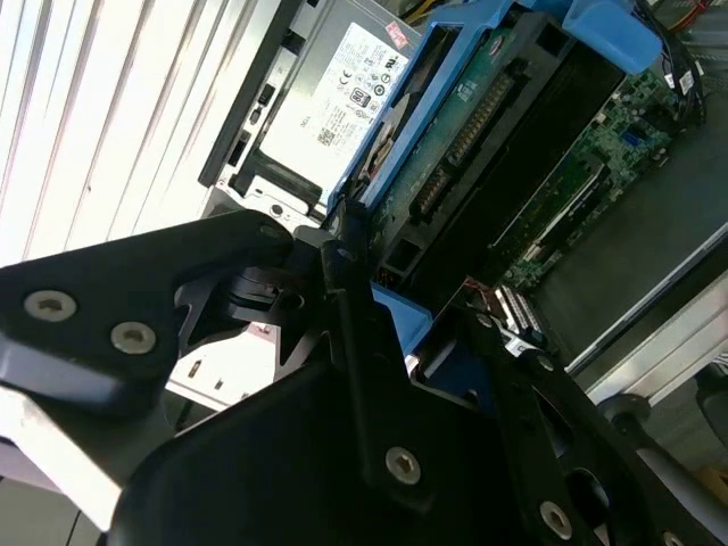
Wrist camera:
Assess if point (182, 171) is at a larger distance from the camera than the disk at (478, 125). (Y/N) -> Y
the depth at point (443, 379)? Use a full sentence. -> From the viewpoint of this photo, point (443, 379) is 12.2 cm away.
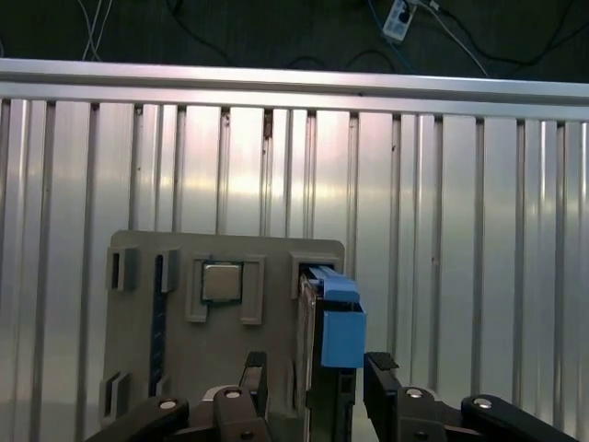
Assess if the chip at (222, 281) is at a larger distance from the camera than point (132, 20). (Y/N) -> N
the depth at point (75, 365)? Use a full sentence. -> From the viewpoint of this photo, point (75, 365) is 32.4 cm away.
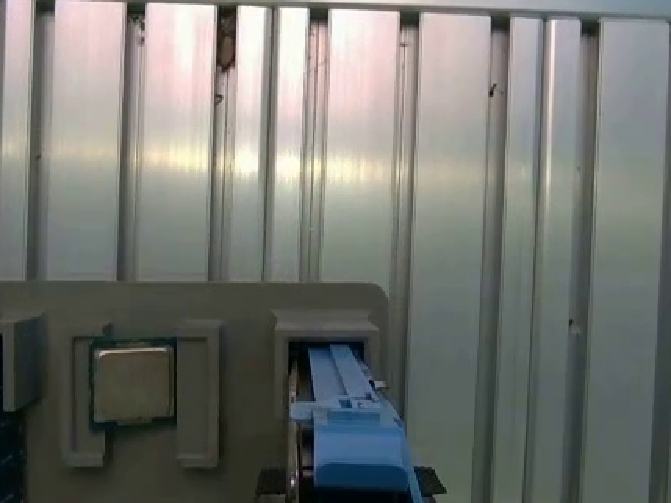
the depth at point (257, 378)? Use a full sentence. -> From the viewpoint of this photo, point (257, 378) is 26.0 cm away.
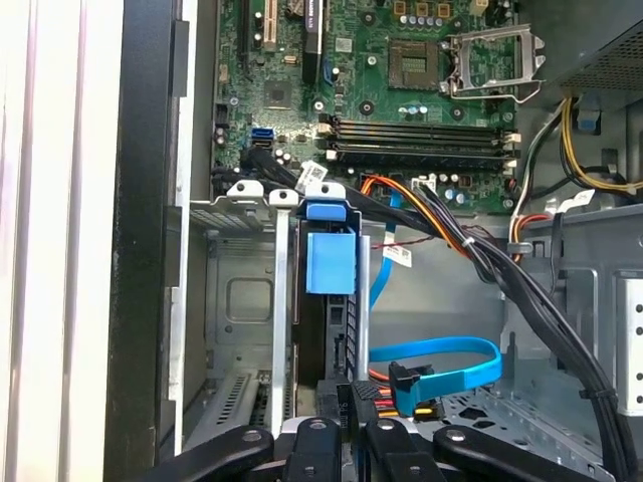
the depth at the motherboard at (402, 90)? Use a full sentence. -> From the viewpoint of this photo, the motherboard at (402, 90) is 32.2 cm away.
